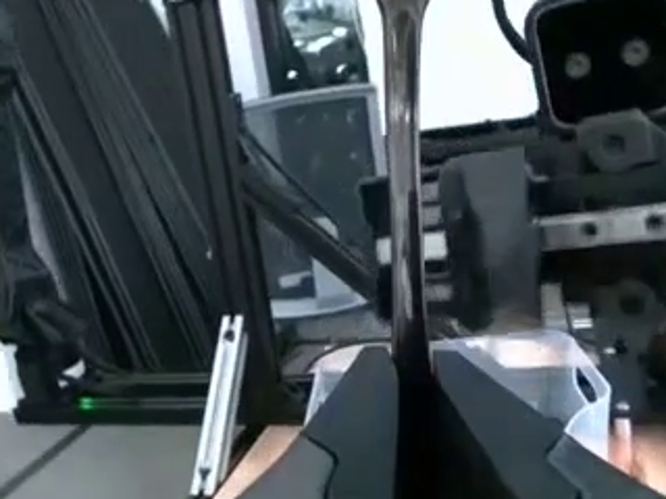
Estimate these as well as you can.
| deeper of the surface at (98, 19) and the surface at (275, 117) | The surface at (98, 19). |
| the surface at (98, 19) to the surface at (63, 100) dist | 39 cm. |
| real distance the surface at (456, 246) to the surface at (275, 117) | 176 cm. |
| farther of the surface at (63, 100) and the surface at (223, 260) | The surface at (63, 100). |
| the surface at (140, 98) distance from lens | 291 cm. |
